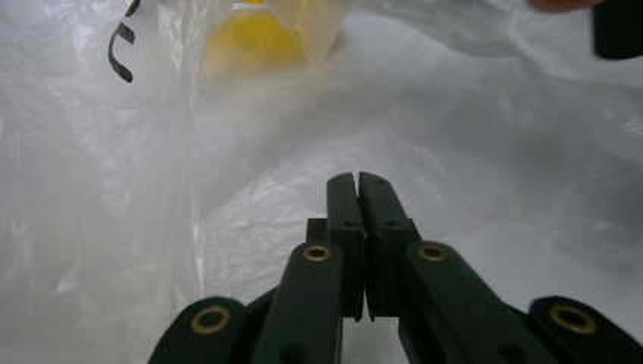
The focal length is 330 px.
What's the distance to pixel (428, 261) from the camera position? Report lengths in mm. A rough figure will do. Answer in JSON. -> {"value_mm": 69}
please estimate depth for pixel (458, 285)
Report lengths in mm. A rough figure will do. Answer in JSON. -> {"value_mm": 61}
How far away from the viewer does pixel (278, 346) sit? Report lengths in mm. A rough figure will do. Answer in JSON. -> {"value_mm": 49}
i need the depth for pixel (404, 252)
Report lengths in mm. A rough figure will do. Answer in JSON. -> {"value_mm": 73}
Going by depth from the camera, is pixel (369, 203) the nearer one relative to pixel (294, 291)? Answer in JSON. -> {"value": false}
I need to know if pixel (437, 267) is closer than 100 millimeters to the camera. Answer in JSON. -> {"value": true}
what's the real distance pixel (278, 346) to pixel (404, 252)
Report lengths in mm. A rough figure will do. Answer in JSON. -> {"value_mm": 36}
